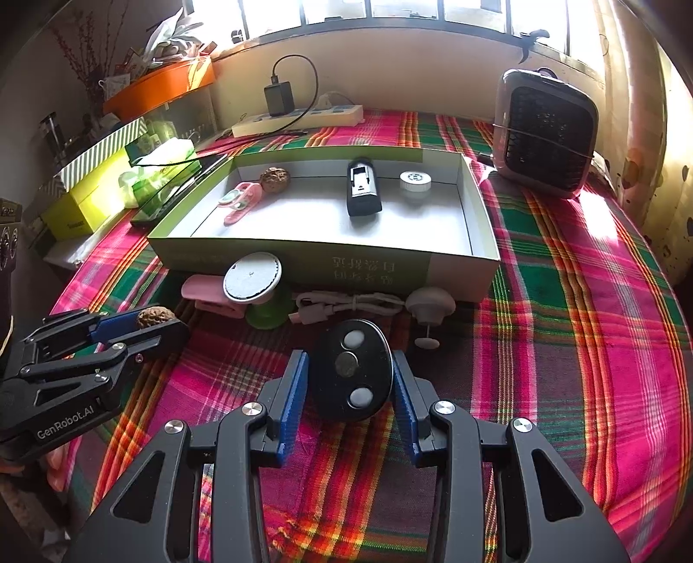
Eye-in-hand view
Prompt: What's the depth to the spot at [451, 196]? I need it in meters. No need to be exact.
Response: 0.21

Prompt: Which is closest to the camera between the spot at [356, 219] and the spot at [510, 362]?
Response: spot at [510, 362]

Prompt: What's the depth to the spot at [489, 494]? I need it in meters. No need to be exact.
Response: 0.08

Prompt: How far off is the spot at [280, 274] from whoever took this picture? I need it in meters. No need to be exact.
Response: 0.13

